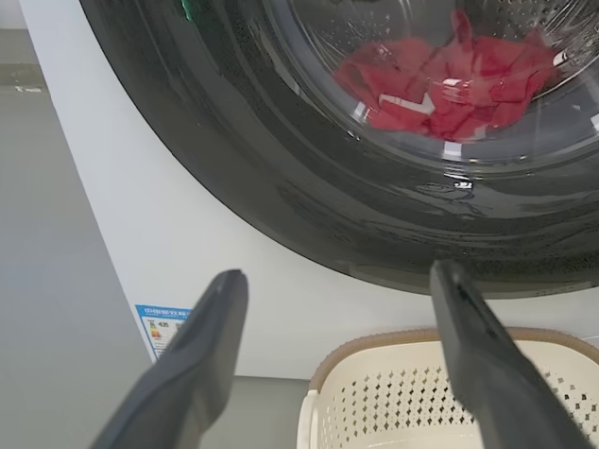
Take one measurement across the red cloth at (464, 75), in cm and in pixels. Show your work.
Physical span ≈ 13.5 cm
Edges: (367, 110), (544, 47)
Span in pixels = √((544 - 367)² + (110 - 47)²) = 188 px
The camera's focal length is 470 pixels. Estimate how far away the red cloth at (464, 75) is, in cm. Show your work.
Distance from the camera = focal length × physical span / span in pixels = 470 × 13.5 / 188 = 33.8 cm
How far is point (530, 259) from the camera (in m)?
0.313
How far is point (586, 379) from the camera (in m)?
0.406
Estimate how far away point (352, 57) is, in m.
0.314
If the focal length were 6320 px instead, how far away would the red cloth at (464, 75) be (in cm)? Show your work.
Distance from the camera = focal length × physical span / span in pixels = 6320 × 13.5 / 188 = 453.8 cm
